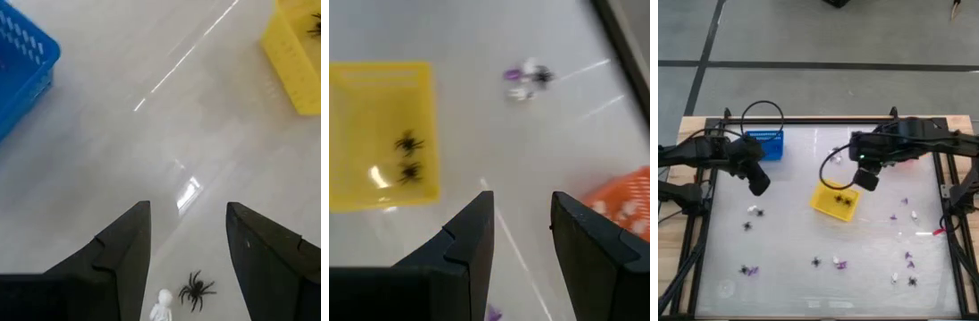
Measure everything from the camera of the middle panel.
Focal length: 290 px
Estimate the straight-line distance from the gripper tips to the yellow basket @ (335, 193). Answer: Looks like 0.263m.
